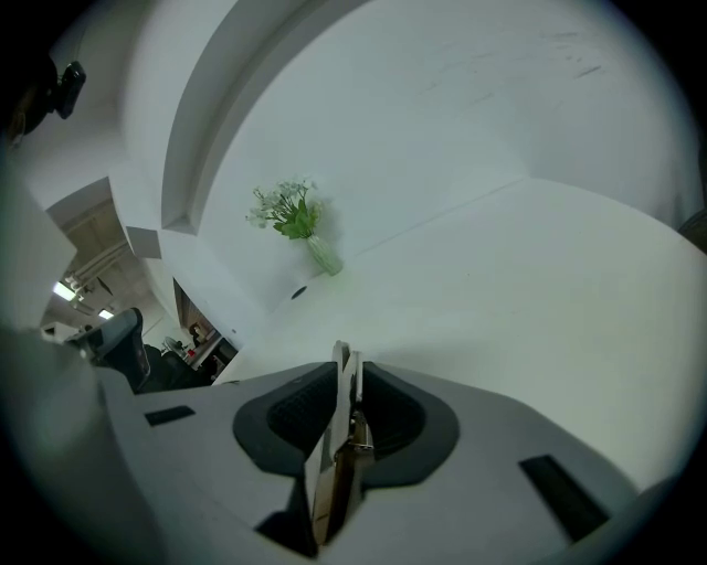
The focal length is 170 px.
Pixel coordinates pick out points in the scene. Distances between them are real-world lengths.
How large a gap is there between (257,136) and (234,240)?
0.465m

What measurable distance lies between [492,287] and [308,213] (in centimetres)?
40.0

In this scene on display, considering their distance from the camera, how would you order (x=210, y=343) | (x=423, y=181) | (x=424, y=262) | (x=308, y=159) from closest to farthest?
(x=424, y=262), (x=423, y=181), (x=308, y=159), (x=210, y=343)

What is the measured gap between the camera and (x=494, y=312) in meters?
0.151

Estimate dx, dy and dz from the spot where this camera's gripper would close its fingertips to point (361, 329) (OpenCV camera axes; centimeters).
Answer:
(2.0, 2.4, 14.9)

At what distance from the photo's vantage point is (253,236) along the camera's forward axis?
0.612m

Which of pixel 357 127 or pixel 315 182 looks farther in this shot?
pixel 315 182

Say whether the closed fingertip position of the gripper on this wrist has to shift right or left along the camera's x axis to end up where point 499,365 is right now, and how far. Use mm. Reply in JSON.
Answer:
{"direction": "right", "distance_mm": 133}

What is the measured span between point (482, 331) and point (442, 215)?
0.308 meters

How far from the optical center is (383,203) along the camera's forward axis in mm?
392

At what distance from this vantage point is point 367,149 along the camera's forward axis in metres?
0.333

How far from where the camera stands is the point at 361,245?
18.62 inches

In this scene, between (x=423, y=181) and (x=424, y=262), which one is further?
(x=423, y=181)

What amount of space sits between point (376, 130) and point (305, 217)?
0.265m

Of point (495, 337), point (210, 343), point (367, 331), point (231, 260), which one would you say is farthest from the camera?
point (210, 343)

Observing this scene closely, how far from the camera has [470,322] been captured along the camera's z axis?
16.2 cm

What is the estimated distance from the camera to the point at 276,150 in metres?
0.393

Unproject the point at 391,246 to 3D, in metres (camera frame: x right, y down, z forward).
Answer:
(0.094, -0.084, 0.403)

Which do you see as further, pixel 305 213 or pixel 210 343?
pixel 210 343

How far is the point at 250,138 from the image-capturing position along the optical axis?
388 mm

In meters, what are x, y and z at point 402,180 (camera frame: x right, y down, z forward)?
(0.114, -0.234, 0.348)

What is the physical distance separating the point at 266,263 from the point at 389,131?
2.099ft

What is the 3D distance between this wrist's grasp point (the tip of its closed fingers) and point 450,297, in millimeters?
171

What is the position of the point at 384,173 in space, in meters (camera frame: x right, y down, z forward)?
(0.074, -0.253, 0.352)

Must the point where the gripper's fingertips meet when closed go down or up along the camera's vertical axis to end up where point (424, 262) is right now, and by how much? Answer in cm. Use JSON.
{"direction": "up", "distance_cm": 8.6}

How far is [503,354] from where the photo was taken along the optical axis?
11.2 centimetres

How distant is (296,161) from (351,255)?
31.8 cm
